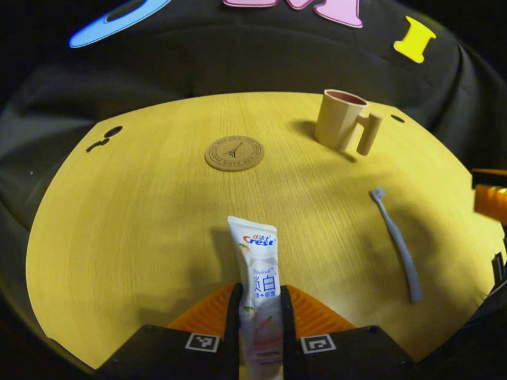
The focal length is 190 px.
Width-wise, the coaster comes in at 0.088 m.
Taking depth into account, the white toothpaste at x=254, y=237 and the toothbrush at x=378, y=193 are 0.203 m apart.
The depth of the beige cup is 0.234 m.
